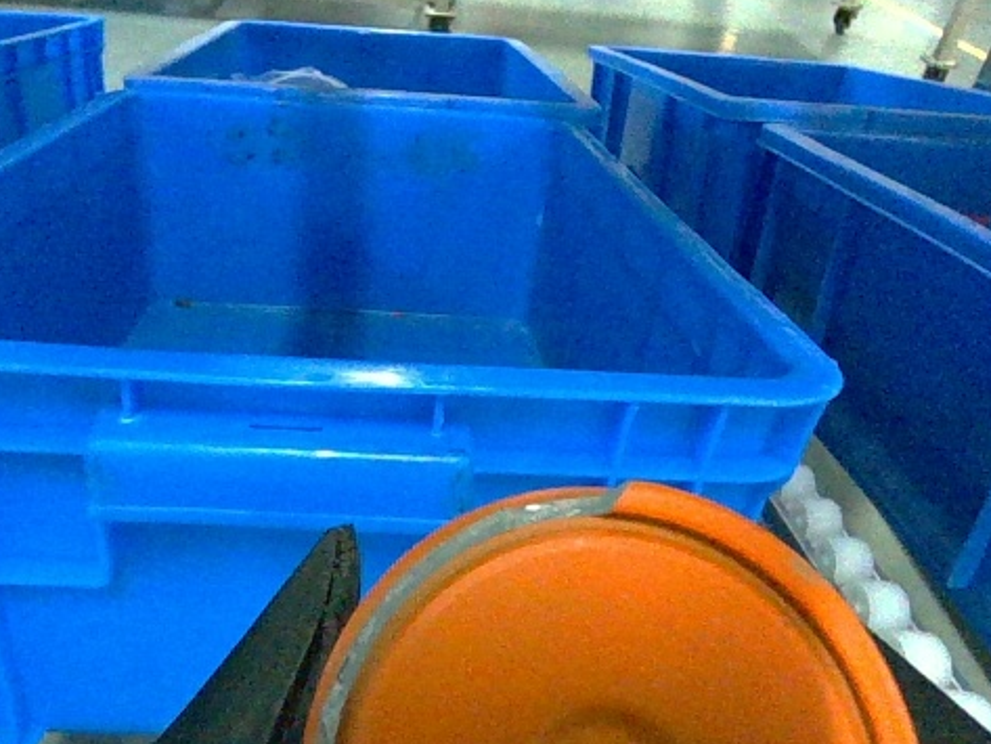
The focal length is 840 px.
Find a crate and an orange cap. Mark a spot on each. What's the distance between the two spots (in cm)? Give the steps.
Crate: pixel (74, 395), depth: about 22.2 cm
Orange cap: pixel (600, 692), depth: about 6.2 cm
Offset in the image plane: about 10.7 cm
Depth offset = 22.2 - 6.2 = 16.0 cm
Total distance = sqrt(offset in the image plane^2 + depth offset^2) = sqrt(10.7^2 + 16.0^2) = 19.2 cm
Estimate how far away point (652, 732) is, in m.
0.06
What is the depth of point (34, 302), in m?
0.42
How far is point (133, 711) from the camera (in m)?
0.29
